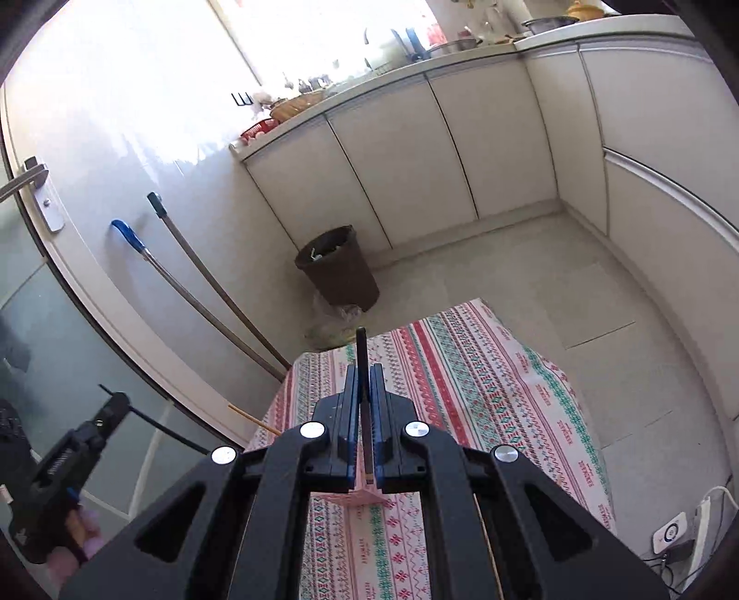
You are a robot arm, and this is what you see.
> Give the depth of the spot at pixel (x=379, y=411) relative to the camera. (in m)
0.090 meters
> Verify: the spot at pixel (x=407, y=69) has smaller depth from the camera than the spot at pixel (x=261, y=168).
Yes
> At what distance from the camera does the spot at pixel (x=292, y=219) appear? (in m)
1.153 meters
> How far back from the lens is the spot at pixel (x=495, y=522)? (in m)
0.051 meters
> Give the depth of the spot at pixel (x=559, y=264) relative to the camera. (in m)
0.817 meters
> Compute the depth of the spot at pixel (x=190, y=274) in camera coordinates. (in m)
0.668 meters
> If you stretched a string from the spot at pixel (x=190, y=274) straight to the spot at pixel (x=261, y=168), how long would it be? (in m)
0.583 meters
